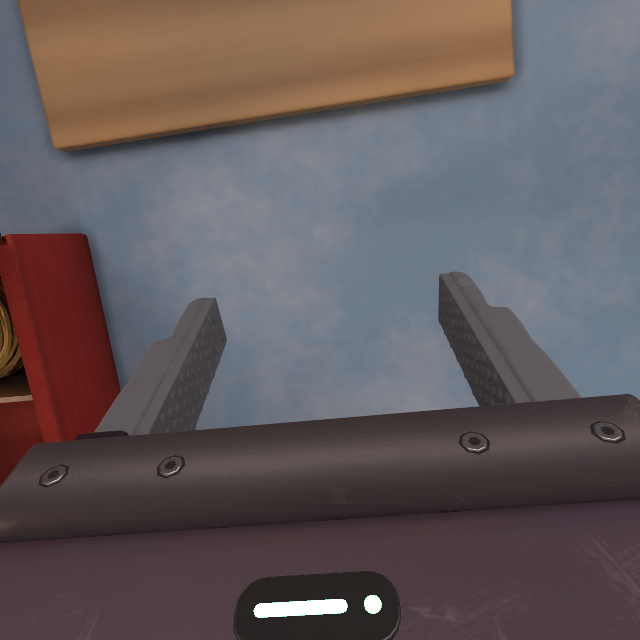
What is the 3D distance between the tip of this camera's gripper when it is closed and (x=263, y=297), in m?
0.091

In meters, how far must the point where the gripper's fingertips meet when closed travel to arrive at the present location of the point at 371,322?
0.088

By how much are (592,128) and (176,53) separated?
21.7cm

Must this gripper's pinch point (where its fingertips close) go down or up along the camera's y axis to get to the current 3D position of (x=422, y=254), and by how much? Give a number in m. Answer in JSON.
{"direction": "up", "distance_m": 0.032}

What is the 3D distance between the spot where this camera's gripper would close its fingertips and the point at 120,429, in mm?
86

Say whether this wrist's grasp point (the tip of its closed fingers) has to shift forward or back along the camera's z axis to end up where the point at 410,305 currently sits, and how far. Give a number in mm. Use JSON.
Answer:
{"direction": "forward", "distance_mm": 81}

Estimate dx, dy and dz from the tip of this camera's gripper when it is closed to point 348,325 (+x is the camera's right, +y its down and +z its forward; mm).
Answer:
(13, 8, 85)

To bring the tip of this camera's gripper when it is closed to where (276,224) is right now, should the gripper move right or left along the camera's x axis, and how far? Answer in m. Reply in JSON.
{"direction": "left", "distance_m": 0.028}

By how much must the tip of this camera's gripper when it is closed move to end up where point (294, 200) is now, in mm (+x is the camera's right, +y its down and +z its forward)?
(-17, -62, 71)

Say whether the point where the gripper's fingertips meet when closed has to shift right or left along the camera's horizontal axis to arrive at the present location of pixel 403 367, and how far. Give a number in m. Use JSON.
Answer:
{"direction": "right", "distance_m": 0.046}

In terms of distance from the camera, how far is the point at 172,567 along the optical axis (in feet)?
0.182

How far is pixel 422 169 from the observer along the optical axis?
22.9 centimetres

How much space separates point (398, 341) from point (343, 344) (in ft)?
0.106

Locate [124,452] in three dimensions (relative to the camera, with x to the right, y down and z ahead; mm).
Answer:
(-35, 24, 76)

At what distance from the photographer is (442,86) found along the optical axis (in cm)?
21.2

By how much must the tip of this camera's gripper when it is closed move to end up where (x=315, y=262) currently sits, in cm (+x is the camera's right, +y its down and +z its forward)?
(-0.6, -2.8, 7.8)

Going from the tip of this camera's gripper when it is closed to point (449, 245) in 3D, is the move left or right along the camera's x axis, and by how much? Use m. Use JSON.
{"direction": "right", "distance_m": 0.069}

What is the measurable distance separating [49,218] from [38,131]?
0.152 feet

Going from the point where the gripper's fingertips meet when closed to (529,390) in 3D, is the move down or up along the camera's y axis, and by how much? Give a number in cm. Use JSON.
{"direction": "down", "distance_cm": 2.0}

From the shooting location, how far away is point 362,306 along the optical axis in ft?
0.807
